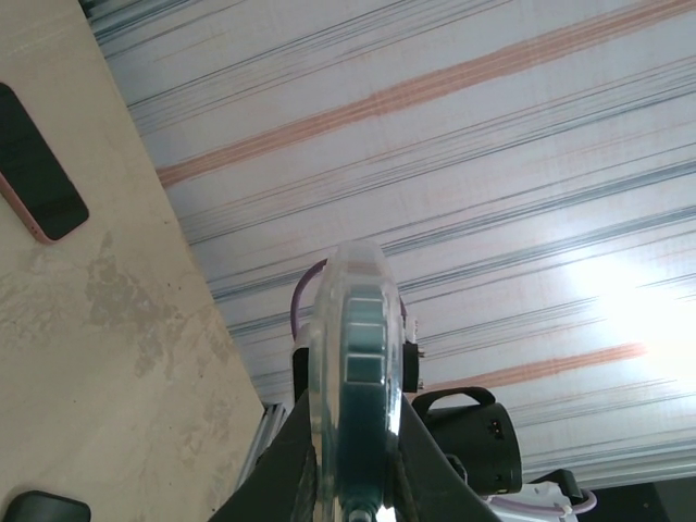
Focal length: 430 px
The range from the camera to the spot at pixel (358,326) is 7 centimetres.
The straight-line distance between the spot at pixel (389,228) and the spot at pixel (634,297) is 43 centimetres.
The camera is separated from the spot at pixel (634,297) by 71 centimetres.
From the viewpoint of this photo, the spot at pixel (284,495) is 6 centimetres away.
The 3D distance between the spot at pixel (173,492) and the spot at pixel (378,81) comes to 60 centimetres.
